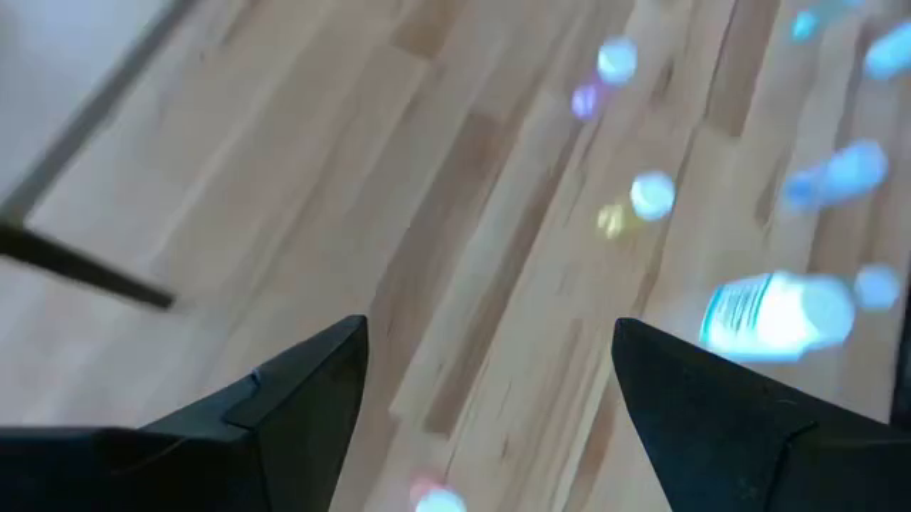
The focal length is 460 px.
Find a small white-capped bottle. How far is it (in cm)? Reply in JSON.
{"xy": [846, 177], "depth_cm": 34.0}
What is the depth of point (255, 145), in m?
0.325
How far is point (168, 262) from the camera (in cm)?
29.7
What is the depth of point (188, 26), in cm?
33.6
